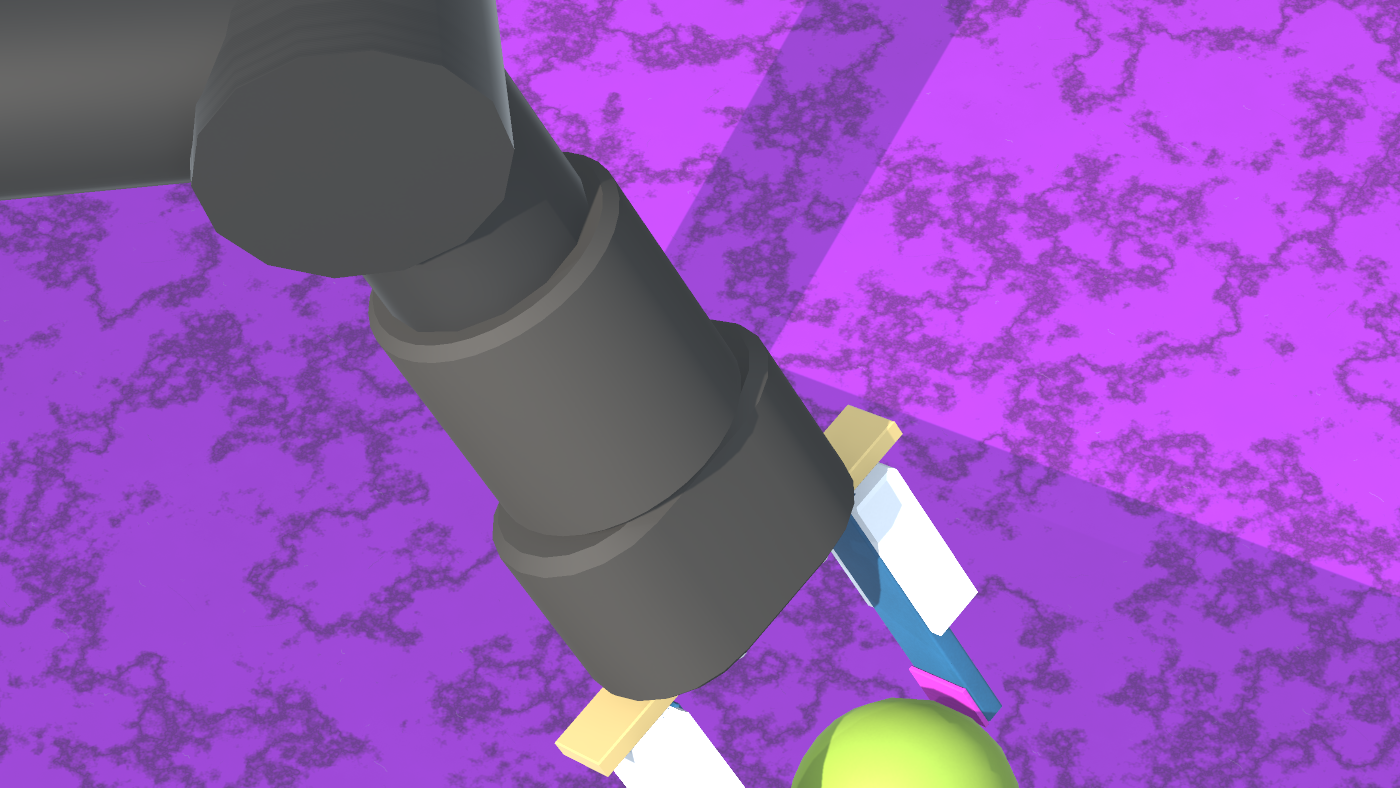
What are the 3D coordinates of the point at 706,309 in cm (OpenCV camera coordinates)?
(0.4, -5.3, 251.4)

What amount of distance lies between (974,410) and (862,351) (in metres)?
0.083

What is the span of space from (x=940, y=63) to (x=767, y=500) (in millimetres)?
1635

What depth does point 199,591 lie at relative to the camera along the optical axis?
2381mm

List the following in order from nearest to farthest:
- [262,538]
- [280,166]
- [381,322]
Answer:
1. [280,166]
2. [381,322]
3. [262,538]

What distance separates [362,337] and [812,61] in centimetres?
36.8

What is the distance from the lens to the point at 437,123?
3.027 feet

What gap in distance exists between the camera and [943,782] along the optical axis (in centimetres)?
110.5

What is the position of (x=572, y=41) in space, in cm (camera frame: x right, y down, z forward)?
(-8.4, -23.4, 267.4)

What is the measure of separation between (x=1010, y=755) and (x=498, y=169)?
139.1 centimetres

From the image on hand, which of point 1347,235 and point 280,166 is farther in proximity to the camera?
point 1347,235

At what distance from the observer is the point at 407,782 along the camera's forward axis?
2.286m

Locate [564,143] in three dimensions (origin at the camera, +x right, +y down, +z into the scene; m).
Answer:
(-0.088, -0.162, 2.612)

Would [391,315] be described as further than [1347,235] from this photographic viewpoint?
No

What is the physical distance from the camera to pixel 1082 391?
8.073 ft

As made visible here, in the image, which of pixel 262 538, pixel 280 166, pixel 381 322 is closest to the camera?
pixel 280 166

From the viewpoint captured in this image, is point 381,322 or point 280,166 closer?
point 280,166

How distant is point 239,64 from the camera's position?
0.911 meters

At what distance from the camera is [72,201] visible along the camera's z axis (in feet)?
8.504

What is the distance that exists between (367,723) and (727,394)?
1.324m

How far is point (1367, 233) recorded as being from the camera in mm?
2539

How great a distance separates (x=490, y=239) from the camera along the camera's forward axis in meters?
0.964

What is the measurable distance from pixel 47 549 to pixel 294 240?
1.494 meters
